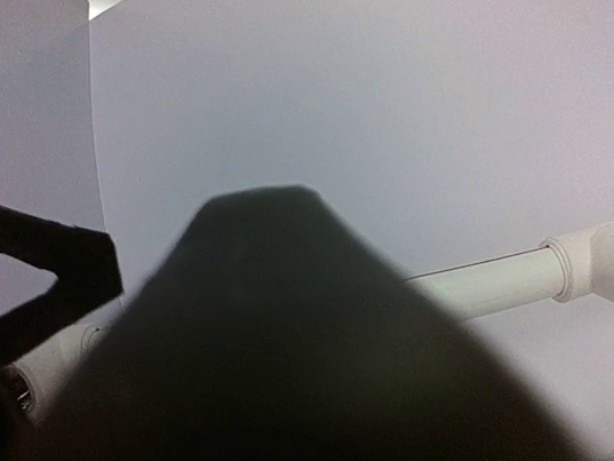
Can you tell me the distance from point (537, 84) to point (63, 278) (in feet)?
1.768

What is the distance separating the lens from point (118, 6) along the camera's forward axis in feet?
1.991

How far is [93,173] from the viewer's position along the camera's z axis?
61.6cm

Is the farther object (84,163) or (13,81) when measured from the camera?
(84,163)

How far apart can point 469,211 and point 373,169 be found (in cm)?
13.4

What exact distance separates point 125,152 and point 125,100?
94 millimetres

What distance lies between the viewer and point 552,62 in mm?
420

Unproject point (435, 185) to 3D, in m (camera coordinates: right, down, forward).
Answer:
(0.161, -0.057, 0.476)

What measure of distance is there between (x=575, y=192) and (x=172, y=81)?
0.611 meters

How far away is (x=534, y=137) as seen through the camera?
1.429ft

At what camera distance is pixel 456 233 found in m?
0.472

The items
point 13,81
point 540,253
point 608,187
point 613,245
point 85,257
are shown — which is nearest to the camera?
point 85,257

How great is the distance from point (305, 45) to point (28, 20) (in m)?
0.474

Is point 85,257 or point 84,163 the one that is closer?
point 85,257

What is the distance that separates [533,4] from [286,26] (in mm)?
356

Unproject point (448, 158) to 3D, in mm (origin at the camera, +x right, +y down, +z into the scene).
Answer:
(178, -92, 470)

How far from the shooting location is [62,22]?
55.5cm

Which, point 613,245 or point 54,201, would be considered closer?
point 613,245

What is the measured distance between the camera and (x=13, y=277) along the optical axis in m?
0.433

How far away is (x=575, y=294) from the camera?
156 mm

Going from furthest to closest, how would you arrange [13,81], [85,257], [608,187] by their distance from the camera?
[13,81] > [608,187] > [85,257]

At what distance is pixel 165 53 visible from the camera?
1.899ft

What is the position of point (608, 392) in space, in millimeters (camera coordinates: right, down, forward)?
(437, 230, 417)
